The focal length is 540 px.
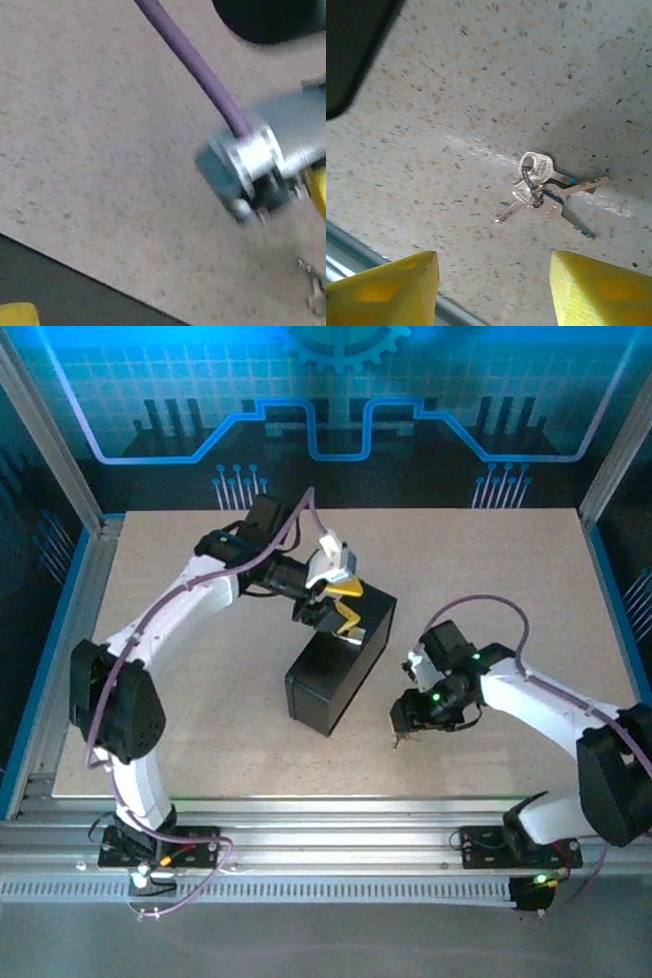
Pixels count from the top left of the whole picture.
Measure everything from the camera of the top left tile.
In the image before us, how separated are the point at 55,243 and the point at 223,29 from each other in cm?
24.8

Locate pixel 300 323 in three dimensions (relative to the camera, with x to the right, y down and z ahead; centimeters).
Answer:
(8.7, 10.2, 34.3)

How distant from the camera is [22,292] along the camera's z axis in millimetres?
173

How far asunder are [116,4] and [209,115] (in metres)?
0.155

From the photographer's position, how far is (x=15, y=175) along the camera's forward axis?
0.400 m

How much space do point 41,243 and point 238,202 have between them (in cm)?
18.4

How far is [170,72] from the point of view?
1.505 feet

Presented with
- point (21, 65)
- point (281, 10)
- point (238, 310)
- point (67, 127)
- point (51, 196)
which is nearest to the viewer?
point (281, 10)

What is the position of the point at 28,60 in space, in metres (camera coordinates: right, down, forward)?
(-0.116, -0.089, 0.465)

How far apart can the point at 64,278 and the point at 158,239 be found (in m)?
0.201

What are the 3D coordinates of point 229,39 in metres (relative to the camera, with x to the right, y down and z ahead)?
(0.061, -0.112, 0.482)

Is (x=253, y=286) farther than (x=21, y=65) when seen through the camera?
No

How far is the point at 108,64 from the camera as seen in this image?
0.463m

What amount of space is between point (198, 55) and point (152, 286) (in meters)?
0.203

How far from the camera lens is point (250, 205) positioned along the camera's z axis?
0.756 ft

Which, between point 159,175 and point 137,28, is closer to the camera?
point 159,175

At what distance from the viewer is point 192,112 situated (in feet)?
1.428

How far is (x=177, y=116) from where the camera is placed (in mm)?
432

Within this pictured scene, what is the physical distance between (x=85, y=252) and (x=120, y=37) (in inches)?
8.15

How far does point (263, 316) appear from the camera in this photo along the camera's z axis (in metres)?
0.345

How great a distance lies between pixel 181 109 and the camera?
0.437 m

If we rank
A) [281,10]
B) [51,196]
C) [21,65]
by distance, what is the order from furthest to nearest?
[21,65] > [51,196] > [281,10]

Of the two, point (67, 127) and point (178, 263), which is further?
point (67, 127)
